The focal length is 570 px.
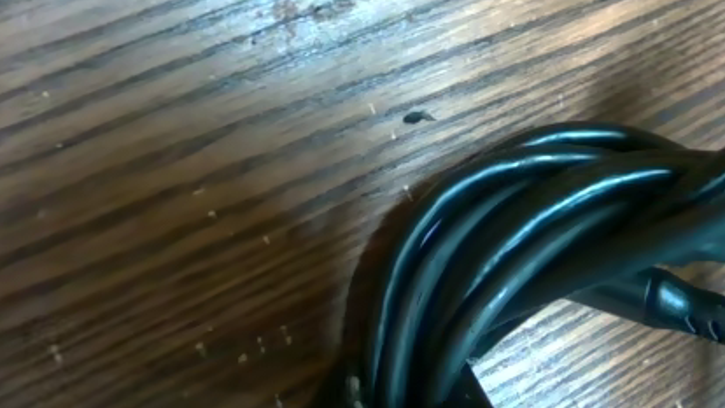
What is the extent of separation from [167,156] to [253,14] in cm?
2.5

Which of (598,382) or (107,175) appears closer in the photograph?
(107,175)

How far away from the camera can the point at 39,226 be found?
0.087 m

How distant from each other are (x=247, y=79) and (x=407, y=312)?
0.044m

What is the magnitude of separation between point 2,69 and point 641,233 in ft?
0.313

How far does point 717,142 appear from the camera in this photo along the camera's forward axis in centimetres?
10.9

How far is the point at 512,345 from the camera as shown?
10.6cm

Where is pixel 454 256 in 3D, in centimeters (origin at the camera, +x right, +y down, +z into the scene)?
(1.5, 0.8, 9.2)

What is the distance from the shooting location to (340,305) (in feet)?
0.320

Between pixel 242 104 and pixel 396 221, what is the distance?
32mm

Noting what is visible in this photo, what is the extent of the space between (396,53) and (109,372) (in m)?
0.067

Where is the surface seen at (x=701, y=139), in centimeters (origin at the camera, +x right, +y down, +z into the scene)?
(6.8, -1.3, 10.8)

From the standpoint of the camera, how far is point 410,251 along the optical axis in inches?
3.70

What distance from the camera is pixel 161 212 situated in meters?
0.090

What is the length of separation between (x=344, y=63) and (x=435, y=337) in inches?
1.79

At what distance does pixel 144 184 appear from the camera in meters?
0.089

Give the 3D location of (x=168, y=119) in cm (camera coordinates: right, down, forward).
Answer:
(-2.9, -1.3, 8.8)

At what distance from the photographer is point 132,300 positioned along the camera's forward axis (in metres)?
0.091

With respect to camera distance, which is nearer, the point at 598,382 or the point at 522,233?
the point at 522,233

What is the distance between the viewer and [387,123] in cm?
9.5
